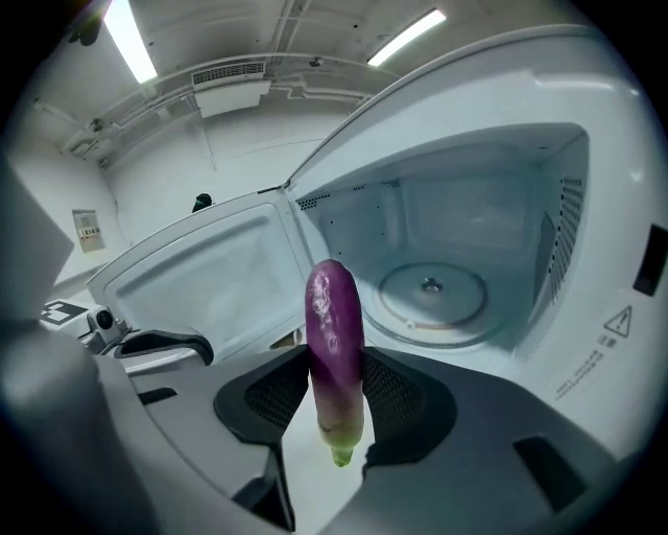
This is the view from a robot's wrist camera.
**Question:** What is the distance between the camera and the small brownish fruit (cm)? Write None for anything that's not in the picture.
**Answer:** None

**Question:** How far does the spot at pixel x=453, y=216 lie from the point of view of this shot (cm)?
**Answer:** around 27.1 centimetres

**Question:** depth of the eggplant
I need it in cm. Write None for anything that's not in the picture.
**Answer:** around 9.6 centimetres

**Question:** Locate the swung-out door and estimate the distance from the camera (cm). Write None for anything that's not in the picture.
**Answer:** x=199, y=277, 18.2 centimetres

